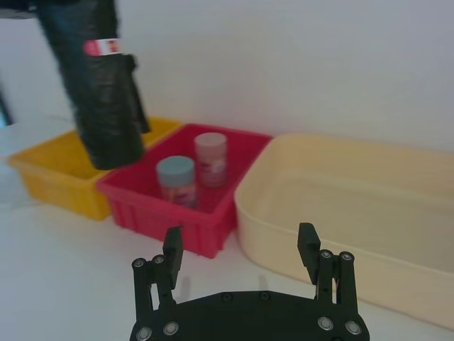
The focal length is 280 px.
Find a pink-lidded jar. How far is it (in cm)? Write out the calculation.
Pixel: (210, 143)
Edges: (211, 132), (211, 187)
Apparent span = 187 − 132 = 55 px
True span ≈ 9.1 cm
Depth = focal length × true span / apparent span = 280 × 9.1 / 55 = 46.3 cm
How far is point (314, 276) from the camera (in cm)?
14.4
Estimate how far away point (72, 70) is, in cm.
20.9
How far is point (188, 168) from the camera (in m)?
0.378
